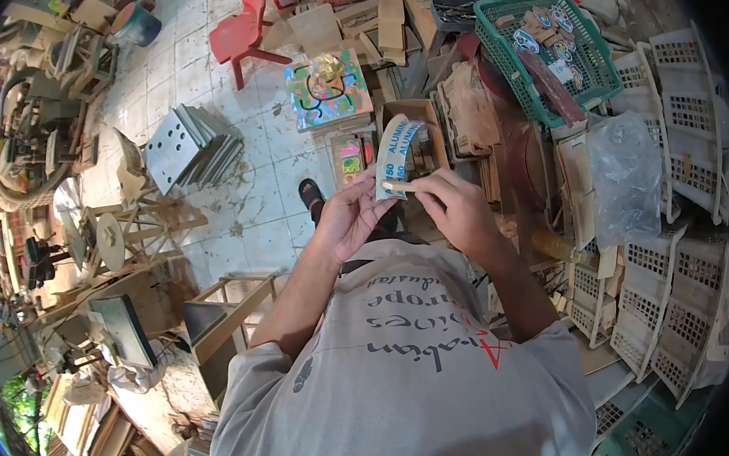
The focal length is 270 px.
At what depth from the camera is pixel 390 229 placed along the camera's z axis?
4.098 ft

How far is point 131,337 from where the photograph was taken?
70.6cm

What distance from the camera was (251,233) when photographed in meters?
1.332

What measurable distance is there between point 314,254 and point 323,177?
100.9 cm

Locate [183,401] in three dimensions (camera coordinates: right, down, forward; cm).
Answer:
(-156.9, 155.0, 154.4)

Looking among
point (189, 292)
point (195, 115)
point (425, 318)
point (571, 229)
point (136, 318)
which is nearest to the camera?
point (425, 318)

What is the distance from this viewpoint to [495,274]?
31.4 centimetres

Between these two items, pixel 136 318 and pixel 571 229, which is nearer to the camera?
pixel 571 229

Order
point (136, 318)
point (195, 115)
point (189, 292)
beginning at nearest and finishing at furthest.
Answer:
point (136, 318)
point (195, 115)
point (189, 292)

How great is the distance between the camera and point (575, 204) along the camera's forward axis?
0.369m

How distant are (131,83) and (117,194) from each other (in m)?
0.888

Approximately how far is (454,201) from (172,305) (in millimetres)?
1773

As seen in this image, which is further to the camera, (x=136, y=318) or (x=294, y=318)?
(x=136, y=318)

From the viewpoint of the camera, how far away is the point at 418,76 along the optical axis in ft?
3.775

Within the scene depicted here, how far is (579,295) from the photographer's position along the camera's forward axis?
55.6 centimetres

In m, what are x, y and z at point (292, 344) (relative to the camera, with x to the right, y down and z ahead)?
(-0.099, 0.164, 0.336)

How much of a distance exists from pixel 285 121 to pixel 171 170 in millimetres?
643

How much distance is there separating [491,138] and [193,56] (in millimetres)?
1831

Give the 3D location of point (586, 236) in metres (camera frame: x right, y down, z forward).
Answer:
(0.434, 0.016, 0.380)

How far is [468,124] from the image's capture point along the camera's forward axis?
0.789 m

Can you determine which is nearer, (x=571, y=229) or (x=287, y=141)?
(x=571, y=229)

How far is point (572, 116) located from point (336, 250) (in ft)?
1.341

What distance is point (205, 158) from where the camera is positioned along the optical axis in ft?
3.579
